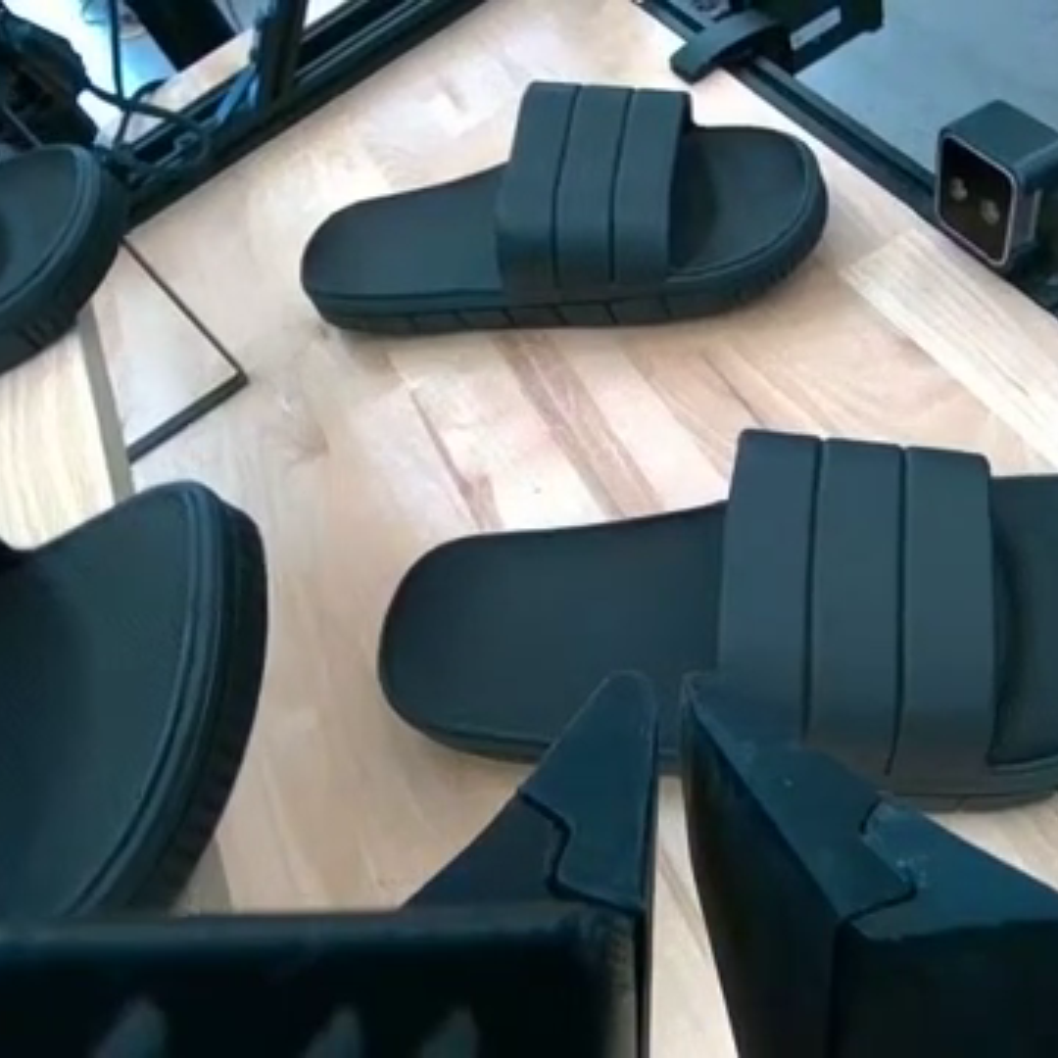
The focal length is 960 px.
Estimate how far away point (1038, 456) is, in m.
0.329
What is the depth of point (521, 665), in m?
0.325
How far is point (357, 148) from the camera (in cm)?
59.6
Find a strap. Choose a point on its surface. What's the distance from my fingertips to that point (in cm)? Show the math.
Where the fingertips would meet: pixel (660, 705), depth ≈ 11.0 cm
Strap: pixel (586, 180), depth ≈ 40.2 cm
Forward = object depth - fingertip depth = 40.2 - 11.0 = 29.2 cm
Right of the fingertips ≈ -0.4 cm
Down from the fingertips ≈ -17.1 cm
Straight-line distance = sqrt(forward^2 + right^2 + down^2) = sqrt(29.2^2 + (-0.4)^2 + (-17.1)^2) = 33.8 cm
